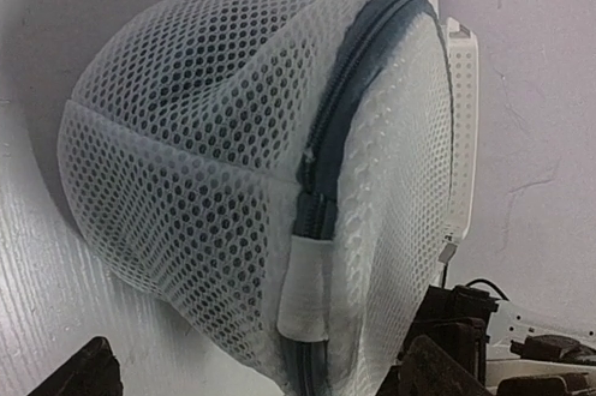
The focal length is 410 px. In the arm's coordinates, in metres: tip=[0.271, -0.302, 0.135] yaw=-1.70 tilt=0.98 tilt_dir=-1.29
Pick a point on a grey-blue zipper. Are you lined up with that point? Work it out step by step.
Grey-blue zipper: at (380, 25)
Spot straight below the gripper: (40, 247)
Error right in the image ≈ 0.028 m
Error up in the image ≈ 0.083 m
Image right, in the arm's axes = (cos(yaw), sin(yaw)) = (cos(-1.70), sin(-1.70)) = (-0.129, -0.992)
Image up, in the arm's axes = (-sin(yaw), cos(yaw)) = (0.992, -0.129)
Move = error right × image right + error up × image up = 0.028 × (-0.129, -0.992) + 0.083 × (0.992, -0.129) = (0.079, -0.038) m
Target = tip + move = (0.271, -0.302) + (0.079, -0.038) = (0.350, -0.340) m
Length of the move = √(0.079² + (-0.038)²) = 0.088 m
Lined up (within 0.02 m)? 0.088 ≥ 0.02, so no
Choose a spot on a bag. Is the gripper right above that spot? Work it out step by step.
Bag: at (255, 139)
Spot straight below the gripper: (40, 247)
Error right in the image ≈ 0.007 m
Error up in the image ≈ 0.055 m
Image right, in the arm's axes = (cos(yaw), sin(yaw)) = (cos(-1.70), sin(-1.70)) = (-0.129, -0.992)
Image up, in the arm's axes = (-sin(yaw), cos(yaw)) = (0.992, -0.129)
Move = error right × image right + error up × image up = 0.007 × (-0.129, -0.992) + 0.055 × (0.992, -0.129) = (0.054, -0.014) m
Target = tip + move = (0.271, -0.302) + (0.054, -0.014) = (0.325, -0.316) m
Length of the move = √(0.054² + (-0.014)²) = 0.056 m
Lined up (within 0.02 m)? 0.056 ≥ 0.02, so no
